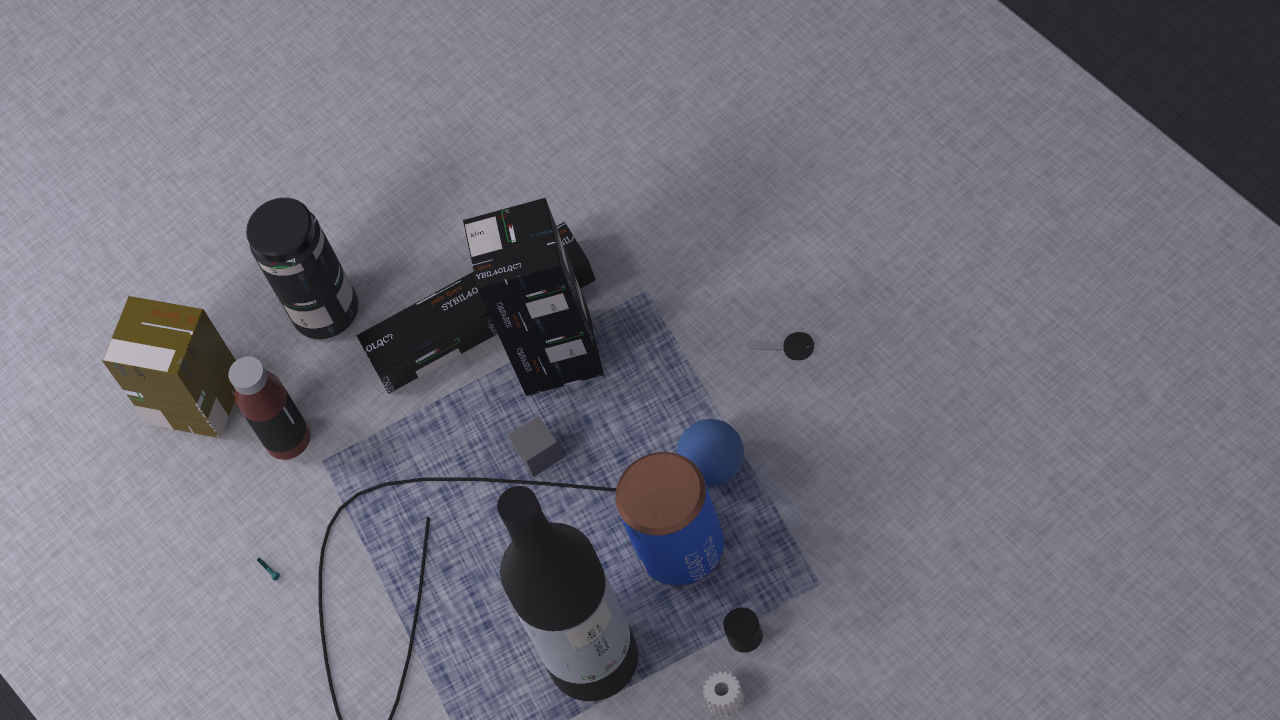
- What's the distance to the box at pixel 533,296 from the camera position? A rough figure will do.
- 2.3 m
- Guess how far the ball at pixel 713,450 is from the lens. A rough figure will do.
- 2.3 m
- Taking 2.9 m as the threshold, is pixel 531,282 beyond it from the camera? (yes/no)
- no
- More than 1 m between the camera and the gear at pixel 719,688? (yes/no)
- yes
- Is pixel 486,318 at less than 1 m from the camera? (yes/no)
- no
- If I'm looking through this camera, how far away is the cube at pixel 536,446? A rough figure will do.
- 2.4 m
